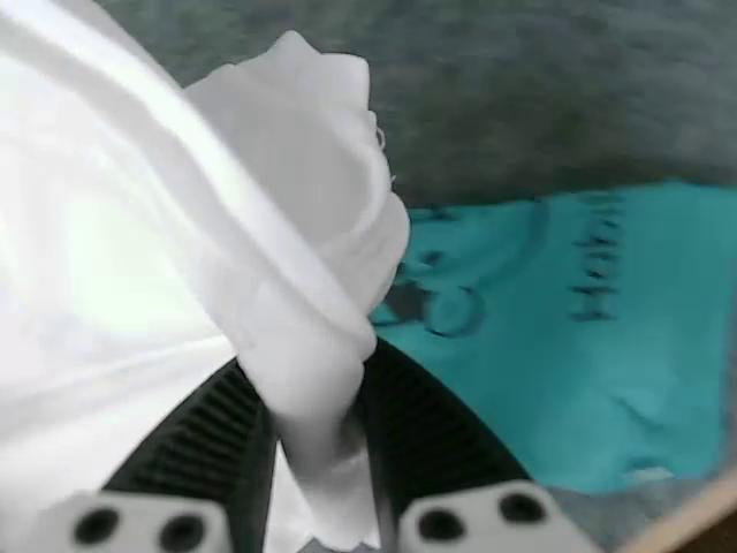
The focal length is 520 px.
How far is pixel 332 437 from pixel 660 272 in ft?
0.614

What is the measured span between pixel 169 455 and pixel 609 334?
0.213 metres

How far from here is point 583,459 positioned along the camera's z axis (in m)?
0.250

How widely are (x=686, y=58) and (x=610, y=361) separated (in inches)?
5.53

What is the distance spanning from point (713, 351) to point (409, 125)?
6.92 inches

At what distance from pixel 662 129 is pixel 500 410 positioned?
150 millimetres

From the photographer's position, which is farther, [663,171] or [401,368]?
[663,171]

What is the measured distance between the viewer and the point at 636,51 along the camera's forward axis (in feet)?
0.776

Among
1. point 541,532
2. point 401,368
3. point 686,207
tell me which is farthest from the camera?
point 686,207

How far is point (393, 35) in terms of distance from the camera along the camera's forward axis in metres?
0.248

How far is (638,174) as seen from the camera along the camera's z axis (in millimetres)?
247

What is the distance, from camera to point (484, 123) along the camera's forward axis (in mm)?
250

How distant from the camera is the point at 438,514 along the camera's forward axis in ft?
0.247

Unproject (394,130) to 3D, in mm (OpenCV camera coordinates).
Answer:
(16, -67, 255)

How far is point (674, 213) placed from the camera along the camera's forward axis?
9.27 inches

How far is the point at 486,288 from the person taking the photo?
251 mm

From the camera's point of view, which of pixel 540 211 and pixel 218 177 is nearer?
pixel 218 177

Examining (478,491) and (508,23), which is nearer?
(478,491)

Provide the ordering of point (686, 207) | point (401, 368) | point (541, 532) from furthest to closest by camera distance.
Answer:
point (686, 207)
point (401, 368)
point (541, 532)

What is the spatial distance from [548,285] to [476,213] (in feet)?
0.157

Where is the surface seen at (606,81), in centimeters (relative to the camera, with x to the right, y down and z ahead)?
(11.2, -8.6, 24.1)

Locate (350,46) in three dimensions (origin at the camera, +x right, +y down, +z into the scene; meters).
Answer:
(-0.006, -0.106, 0.251)

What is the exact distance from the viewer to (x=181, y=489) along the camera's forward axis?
0.080m
